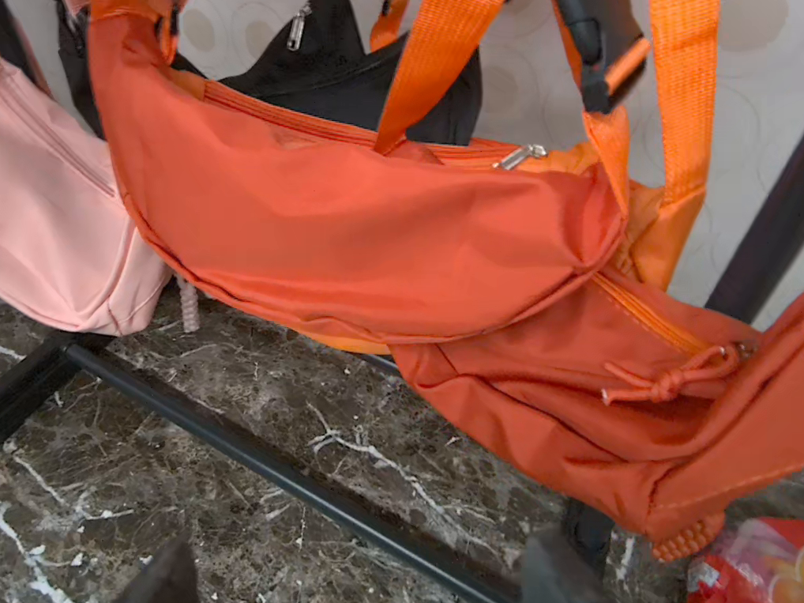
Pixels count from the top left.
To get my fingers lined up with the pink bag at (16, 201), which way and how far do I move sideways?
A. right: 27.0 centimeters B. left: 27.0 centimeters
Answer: B
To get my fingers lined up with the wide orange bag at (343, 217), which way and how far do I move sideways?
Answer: left: 1.0 centimeters
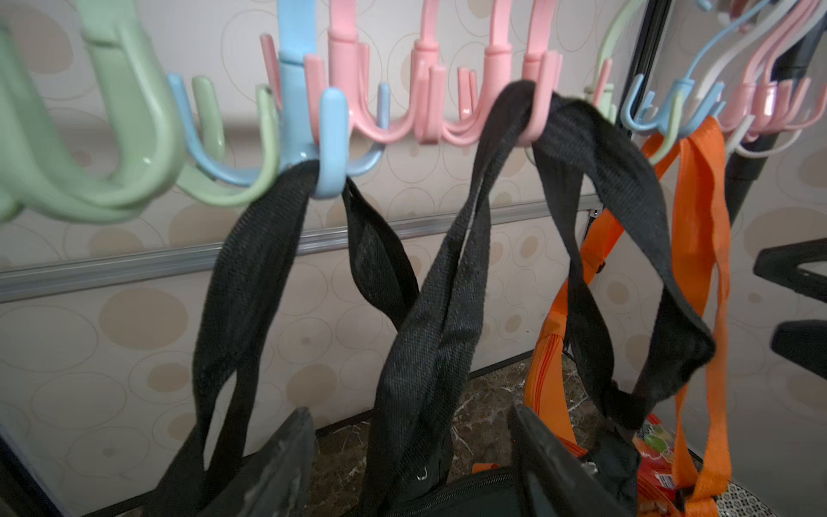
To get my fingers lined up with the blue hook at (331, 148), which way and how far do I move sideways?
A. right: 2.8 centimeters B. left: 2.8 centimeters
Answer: B
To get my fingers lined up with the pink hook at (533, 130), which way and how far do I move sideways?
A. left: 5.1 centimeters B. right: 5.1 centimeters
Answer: B
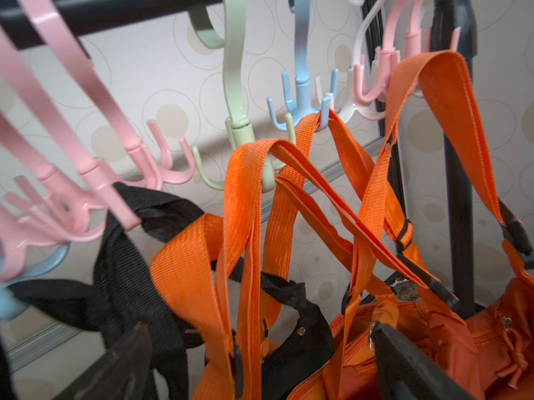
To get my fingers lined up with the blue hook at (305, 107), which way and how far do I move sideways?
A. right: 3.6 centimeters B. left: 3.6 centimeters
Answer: A
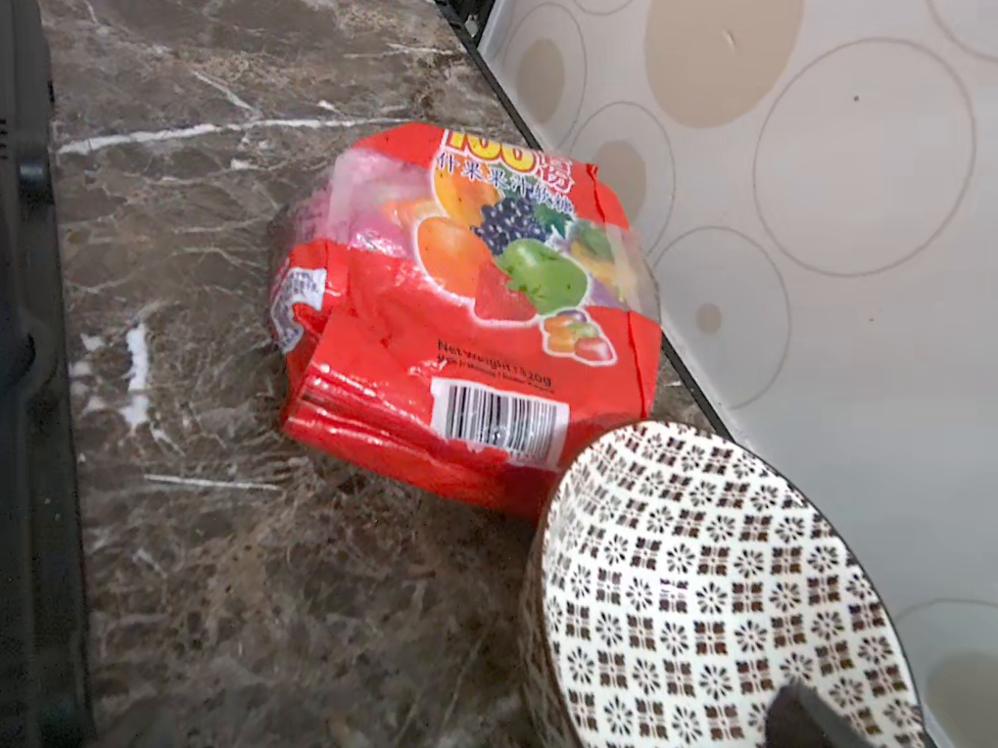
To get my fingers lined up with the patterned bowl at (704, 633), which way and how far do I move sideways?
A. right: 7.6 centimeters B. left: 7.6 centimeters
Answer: A
